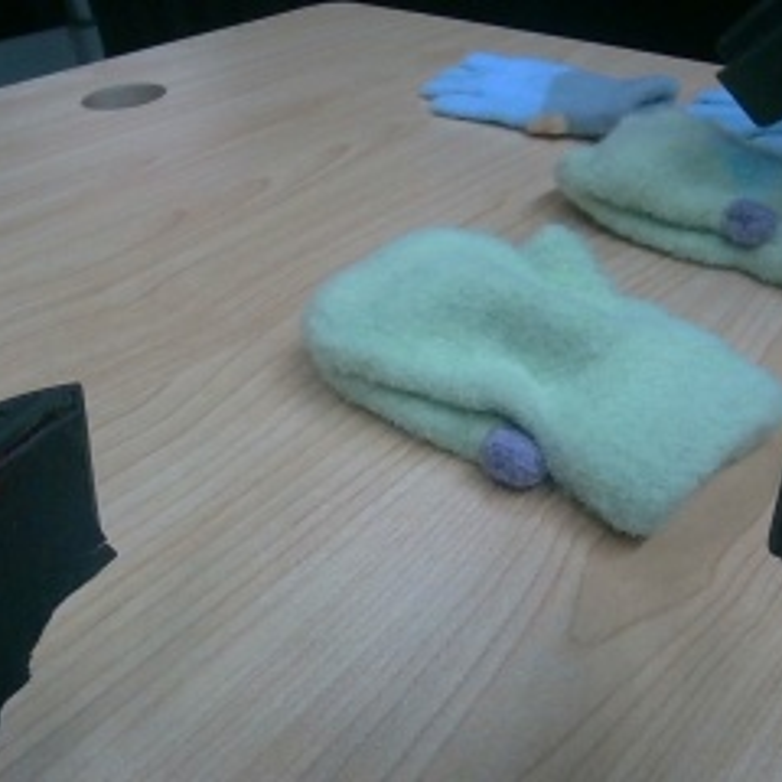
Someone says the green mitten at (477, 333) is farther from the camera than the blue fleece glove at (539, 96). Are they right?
no

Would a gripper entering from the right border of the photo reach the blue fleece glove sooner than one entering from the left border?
yes

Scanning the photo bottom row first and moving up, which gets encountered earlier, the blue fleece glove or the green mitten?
the green mitten

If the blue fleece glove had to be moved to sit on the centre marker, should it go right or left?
left

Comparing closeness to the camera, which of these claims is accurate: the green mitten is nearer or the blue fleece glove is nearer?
the green mitten is nearer

